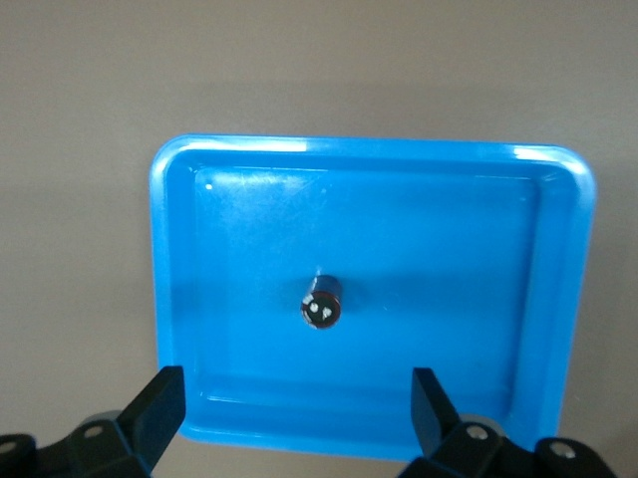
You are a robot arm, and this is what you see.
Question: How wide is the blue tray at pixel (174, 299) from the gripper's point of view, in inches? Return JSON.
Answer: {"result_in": 13.0}

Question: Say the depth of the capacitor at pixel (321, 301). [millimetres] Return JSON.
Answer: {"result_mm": 280}

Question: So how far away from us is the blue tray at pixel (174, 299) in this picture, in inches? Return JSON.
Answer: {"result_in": 12.5}

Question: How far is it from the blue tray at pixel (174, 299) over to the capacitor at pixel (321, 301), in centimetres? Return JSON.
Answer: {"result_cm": 12.7}

